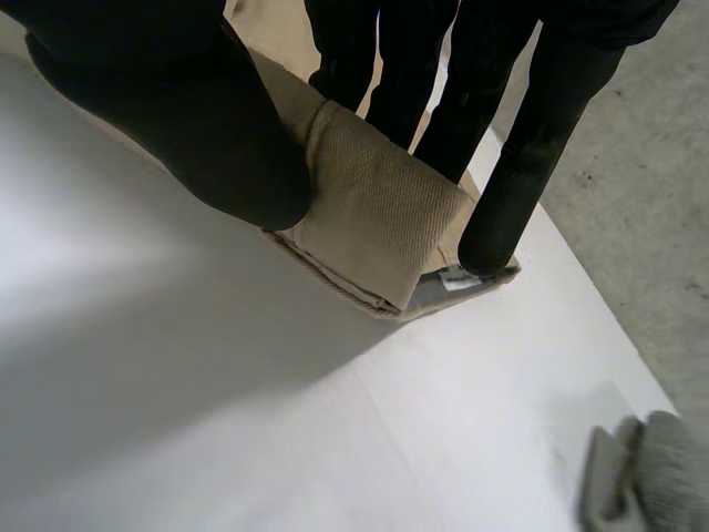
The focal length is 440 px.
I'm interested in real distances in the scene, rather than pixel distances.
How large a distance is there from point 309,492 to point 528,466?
0.20 m

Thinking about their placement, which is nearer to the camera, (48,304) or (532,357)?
(48,304)

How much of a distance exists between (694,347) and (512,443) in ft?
1.51

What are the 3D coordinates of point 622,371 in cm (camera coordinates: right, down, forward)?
(34.6, 14.0, 55.2)

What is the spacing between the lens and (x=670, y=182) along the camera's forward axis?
1.910 ft

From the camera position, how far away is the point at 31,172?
191mm

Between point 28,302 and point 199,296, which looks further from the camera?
point 199,296

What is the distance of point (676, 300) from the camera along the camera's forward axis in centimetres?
60.6

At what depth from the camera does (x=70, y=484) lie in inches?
5.81

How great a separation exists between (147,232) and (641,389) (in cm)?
62.7

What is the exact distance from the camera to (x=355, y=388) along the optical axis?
24.9 centimetres

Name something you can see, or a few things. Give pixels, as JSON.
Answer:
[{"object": "shorts", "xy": [377, 222]}]

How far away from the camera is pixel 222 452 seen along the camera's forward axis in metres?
0.18

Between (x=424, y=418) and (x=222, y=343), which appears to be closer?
(x=222, y=343)

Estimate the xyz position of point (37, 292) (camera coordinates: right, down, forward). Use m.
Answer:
(-0.124, 0.012, 0.170)

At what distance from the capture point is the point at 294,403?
0.719 feet

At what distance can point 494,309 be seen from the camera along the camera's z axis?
0.40m

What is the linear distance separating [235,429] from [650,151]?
64.7 cm
